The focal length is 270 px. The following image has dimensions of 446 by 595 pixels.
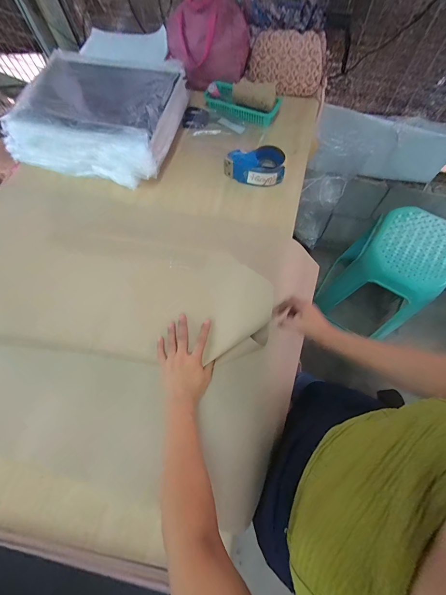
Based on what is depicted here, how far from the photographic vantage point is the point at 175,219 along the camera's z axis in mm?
725

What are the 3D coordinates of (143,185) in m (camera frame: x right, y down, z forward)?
(-0.229, -0.323, 0.789)

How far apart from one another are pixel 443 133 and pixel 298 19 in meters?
0.653

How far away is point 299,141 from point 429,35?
22.65 inches

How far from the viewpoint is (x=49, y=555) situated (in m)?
0.433

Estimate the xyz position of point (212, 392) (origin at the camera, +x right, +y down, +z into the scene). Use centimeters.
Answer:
(-2.2, 19.4, 55.9)

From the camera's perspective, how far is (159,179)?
2.618 ft

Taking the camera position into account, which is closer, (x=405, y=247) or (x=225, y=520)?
(x=225, y=520)

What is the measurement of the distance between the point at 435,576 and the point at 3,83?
8.010ft

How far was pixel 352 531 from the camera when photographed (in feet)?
0.666

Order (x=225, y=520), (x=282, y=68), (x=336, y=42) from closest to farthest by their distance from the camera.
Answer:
(x=225, y=520) < (x=282, y=68) < (x=336, y=42)

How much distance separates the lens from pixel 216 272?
1.989 ft

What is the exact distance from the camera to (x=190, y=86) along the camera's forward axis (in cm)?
93.6

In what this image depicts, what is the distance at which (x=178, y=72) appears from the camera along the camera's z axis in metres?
0.746

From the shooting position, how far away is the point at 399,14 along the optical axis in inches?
33.97

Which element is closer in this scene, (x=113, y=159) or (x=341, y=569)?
(x=341, y=569)

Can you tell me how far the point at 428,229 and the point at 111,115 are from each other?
1156 millimetres

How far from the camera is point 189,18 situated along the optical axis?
0.804 meters

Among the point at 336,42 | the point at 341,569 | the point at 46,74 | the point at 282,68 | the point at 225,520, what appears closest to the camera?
the point at 341,569

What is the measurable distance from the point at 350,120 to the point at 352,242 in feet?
2.530

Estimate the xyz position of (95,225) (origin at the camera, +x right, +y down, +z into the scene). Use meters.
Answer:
(-0.323, -0.183, 0.692)

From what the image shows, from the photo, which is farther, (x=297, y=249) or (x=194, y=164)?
(x=194, y=164)

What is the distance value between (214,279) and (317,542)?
456mm
